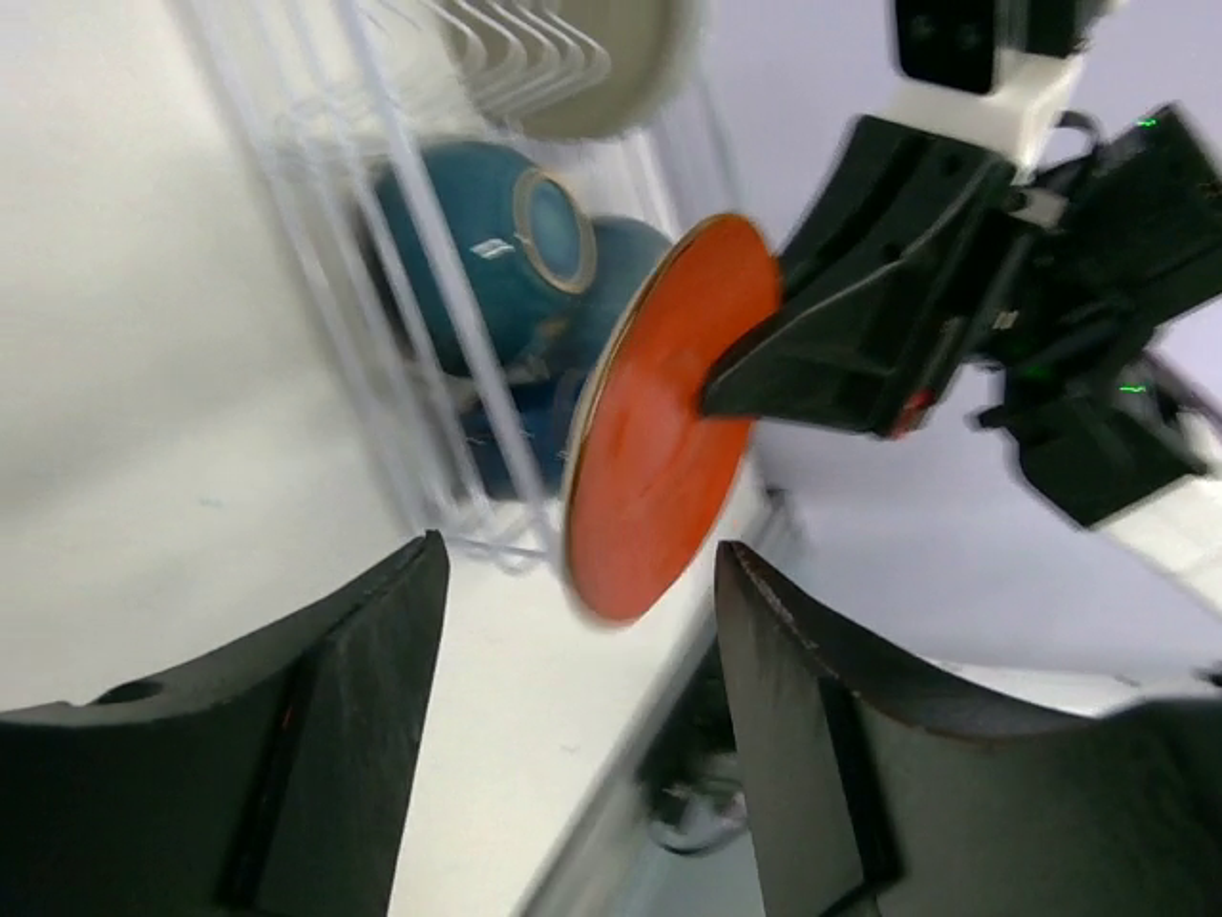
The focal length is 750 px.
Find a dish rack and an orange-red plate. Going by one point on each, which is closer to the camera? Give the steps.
Dish rack: pixel (337, 86), depth ≈ 38.1 cm
Orange-red plate: pixel (652, 472), depth ≈ 21.7 cm
Comparison: 21.7 < 38.1
Closer to the camera: orange-red plate
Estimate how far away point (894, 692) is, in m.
0.07
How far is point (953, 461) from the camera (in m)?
0.72
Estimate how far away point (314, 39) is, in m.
0.37
